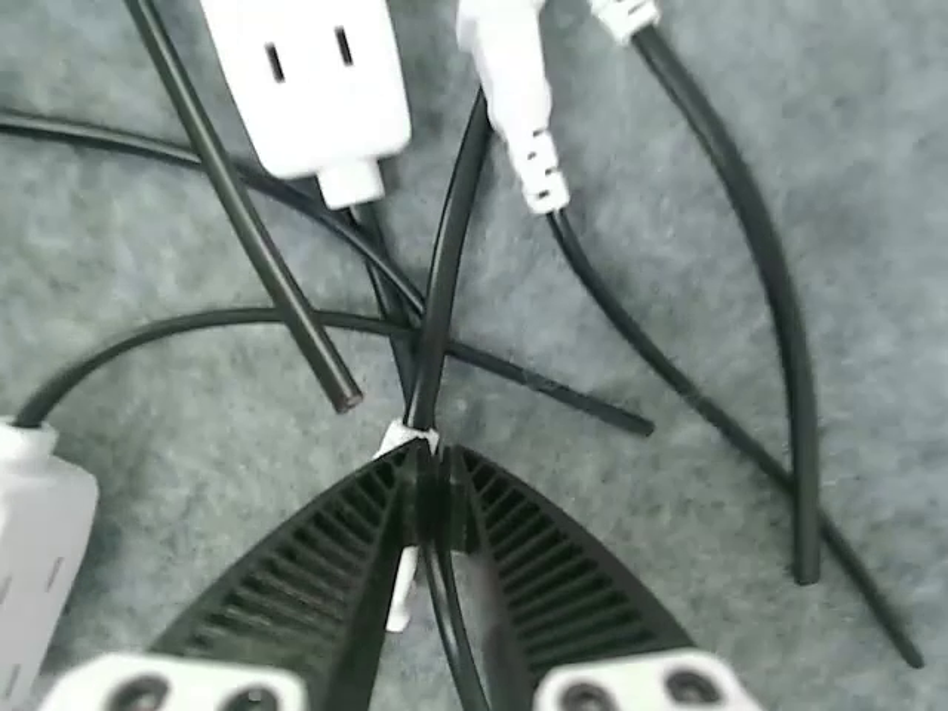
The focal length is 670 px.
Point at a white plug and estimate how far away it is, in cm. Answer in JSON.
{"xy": [311, 67], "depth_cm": 11.5}
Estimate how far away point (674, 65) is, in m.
0.13
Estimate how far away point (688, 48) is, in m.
0.14
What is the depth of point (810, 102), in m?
0.14
